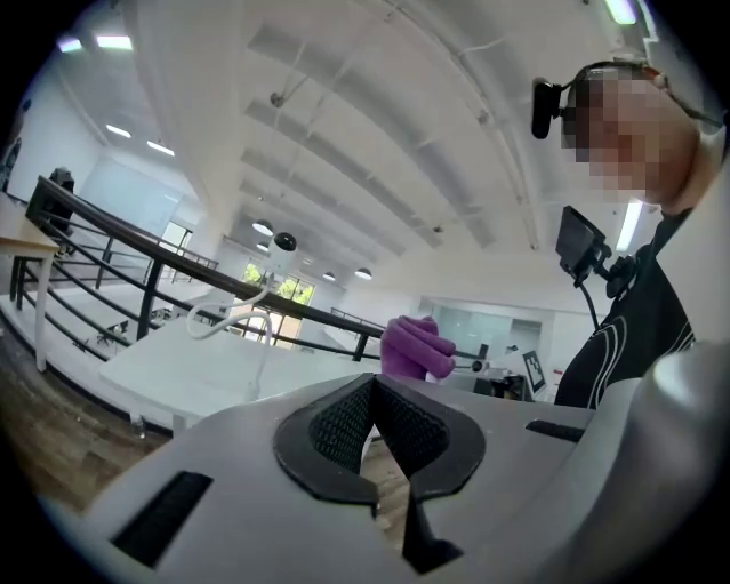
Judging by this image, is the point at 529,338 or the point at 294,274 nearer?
the point at 529,338

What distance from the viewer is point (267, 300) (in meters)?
0.96

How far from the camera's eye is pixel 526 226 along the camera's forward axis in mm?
2488

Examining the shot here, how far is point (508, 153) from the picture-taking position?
1487 millimetres

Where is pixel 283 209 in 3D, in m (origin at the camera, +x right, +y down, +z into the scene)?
(-2.829, -2.846, 5.357)

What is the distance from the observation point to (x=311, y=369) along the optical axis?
80.8cm

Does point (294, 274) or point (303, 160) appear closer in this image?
point (303, 160)

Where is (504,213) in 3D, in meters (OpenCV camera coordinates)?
(2.848, -1.621, 2.748)

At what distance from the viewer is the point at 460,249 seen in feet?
15.54

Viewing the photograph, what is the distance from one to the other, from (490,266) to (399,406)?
5.10 metres

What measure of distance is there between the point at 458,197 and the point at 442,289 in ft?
8.90

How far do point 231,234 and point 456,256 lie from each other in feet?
27.68

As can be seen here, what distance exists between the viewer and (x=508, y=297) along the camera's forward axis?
3.35 metres

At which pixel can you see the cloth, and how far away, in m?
[415,346], 0.165 m

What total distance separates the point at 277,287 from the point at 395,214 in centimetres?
557.9

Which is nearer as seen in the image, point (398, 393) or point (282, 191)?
point (398, 393)

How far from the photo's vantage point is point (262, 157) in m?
3.55

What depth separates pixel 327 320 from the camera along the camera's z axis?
116.3 centimetres
